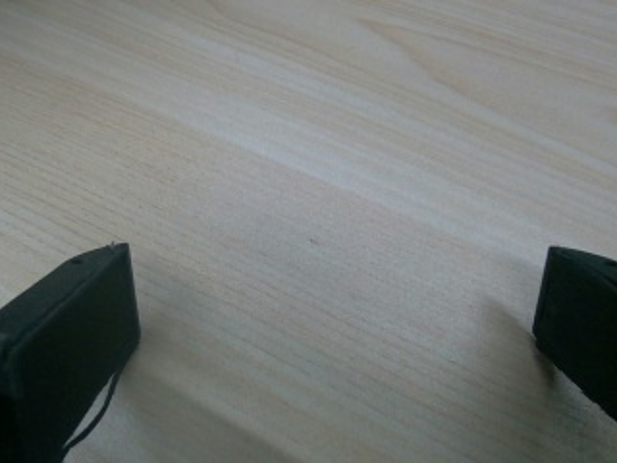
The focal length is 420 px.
[request] Along the viewing direction, how far away is the spot at pixel [369, 180] (mm)? A rough figure will do.
[reply] ~121mm
[request] the depth at the spot at pixel [382, 247] (mm)? A rough figure will do.
[reply] ~111mm
[request] Is the camera more than 50mm away from the spot at pixel [263, 143]? (yes/no)
[reply] yes
[request] Depth check: which is nearer the camera, the spot at pixel [500, 303] or the spot at pixel [502, 31]?
[reply] the spot at pixel [500, 303]
[request] How much distance separates the camera from the spot at pixel [224, 170] (mm)? A rough figure will do.
[reply] ~121mm
[request] does the spot at pixel [267, 81] exceed 70mm in distance from the camera
(yes/no)
[reply] yes
